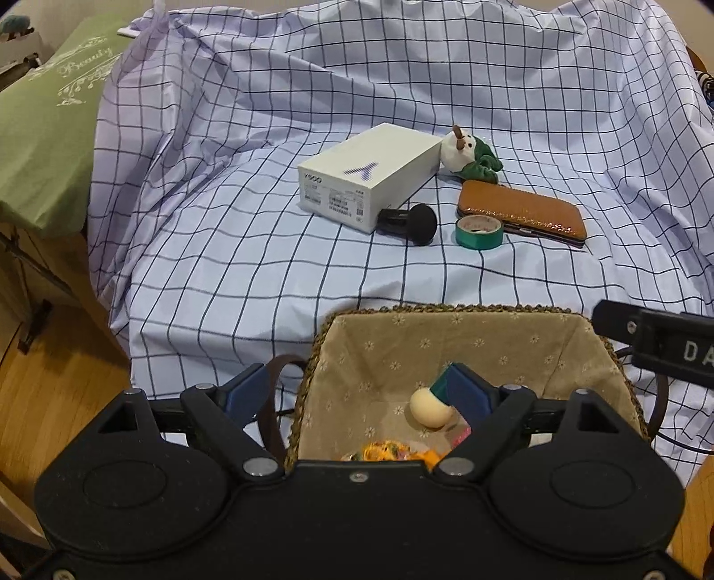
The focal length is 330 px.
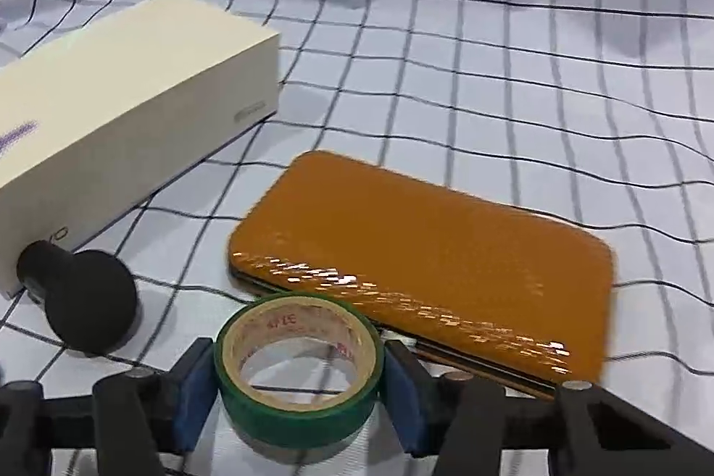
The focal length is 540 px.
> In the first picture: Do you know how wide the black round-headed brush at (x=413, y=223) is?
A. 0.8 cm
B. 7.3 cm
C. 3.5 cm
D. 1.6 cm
C
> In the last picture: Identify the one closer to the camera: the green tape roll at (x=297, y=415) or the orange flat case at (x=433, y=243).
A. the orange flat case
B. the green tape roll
B
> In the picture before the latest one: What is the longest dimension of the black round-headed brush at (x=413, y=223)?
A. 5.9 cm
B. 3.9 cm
A
